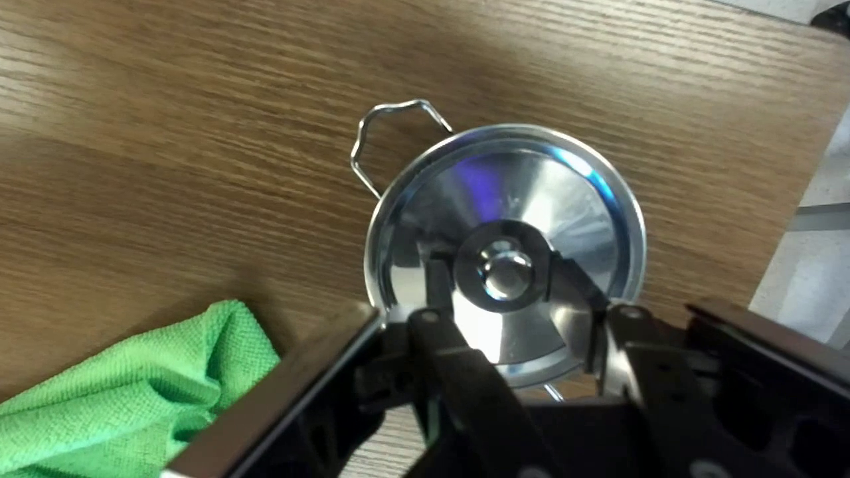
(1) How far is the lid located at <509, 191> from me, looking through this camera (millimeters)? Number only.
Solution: 178
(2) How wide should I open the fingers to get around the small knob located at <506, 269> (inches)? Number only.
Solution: 0.7
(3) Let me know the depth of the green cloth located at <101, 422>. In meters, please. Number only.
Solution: 0.217
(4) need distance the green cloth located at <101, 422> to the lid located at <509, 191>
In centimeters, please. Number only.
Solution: 20.4
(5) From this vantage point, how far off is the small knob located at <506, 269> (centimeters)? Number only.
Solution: 17.3
